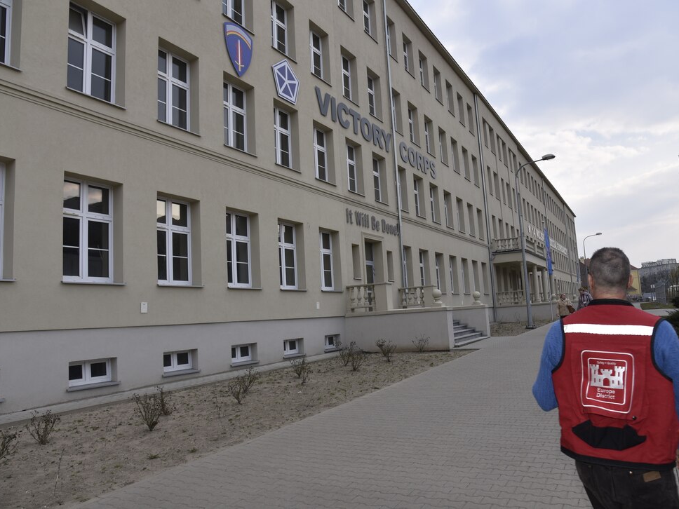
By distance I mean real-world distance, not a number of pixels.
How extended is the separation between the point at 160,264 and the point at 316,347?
20.5 ft

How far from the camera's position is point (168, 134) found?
481 inches

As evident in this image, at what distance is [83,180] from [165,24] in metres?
4.57

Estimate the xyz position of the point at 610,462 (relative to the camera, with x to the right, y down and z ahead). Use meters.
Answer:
(1.23, 0.95, 2.39)

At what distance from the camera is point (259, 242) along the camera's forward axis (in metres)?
14.7

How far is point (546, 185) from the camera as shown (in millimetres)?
65585

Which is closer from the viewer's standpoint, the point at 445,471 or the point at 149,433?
the point at 445,471

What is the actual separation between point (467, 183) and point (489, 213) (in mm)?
4909

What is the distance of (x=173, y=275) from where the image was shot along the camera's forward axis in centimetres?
1236

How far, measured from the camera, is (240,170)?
47.1 ft

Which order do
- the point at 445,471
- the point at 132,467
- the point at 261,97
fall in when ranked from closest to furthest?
the point at 445,471
the point at 132,467
the point at 261,97

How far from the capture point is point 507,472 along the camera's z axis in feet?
16.5

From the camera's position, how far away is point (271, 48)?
16.3 meters

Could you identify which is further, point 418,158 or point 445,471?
point 418,158

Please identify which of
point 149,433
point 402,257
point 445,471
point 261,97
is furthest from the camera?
point 402,257

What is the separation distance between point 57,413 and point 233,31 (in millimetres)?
10629

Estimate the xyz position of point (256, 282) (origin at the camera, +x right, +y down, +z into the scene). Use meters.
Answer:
(-2.29, 0.76, 14.68)

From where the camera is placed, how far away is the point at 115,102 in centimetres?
1131

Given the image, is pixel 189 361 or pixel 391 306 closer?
pixel 189 361

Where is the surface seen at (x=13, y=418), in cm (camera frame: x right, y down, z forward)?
(-504, 255, 834)

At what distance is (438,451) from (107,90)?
9937 millimetres

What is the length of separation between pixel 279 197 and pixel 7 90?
779cm

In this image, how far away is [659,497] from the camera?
2299 millimetres
